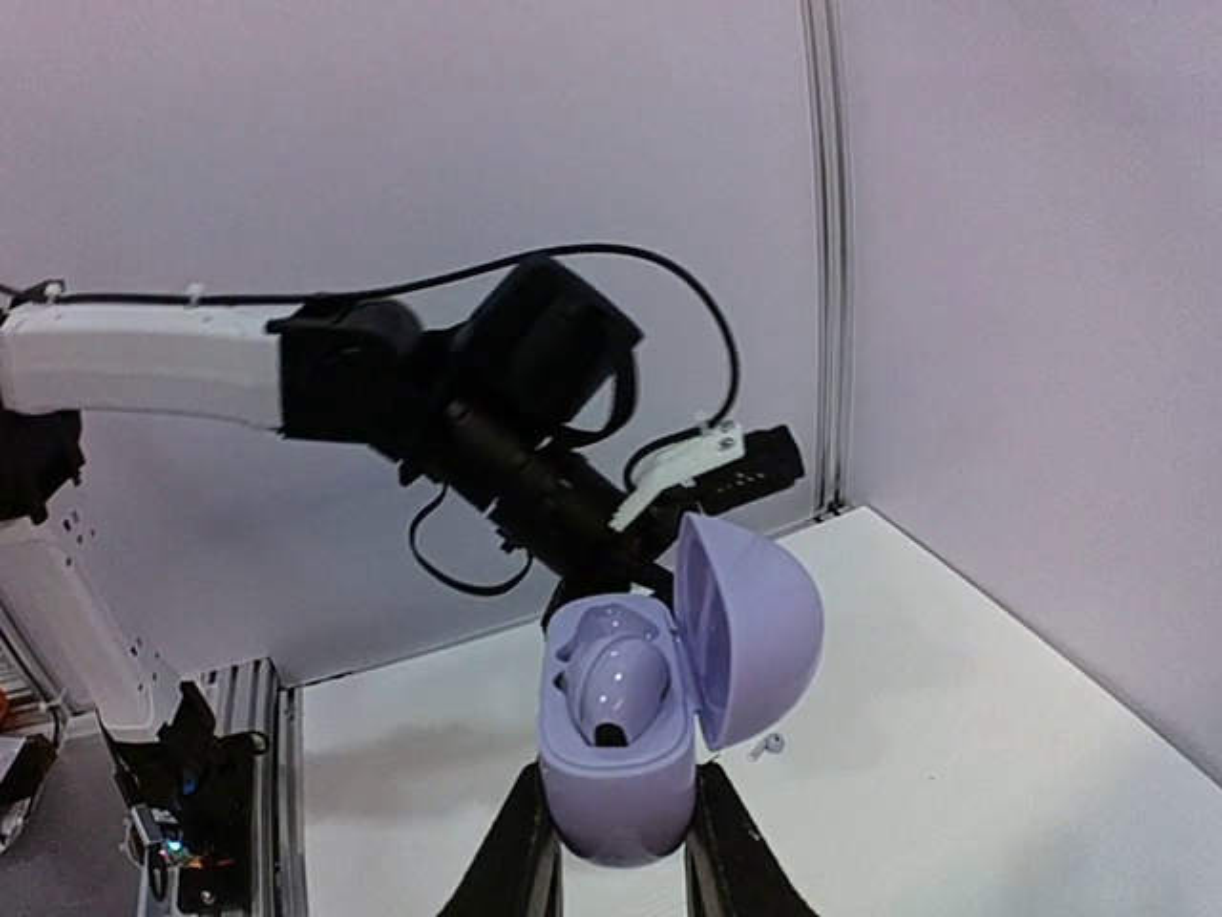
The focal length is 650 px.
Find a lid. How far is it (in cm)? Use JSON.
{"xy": [749, 610], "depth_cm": 8.5}
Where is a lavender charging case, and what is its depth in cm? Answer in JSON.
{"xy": [634, 673], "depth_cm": 8.3}
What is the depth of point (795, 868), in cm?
39.1
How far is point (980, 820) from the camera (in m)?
0.388
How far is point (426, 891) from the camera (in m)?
0.400
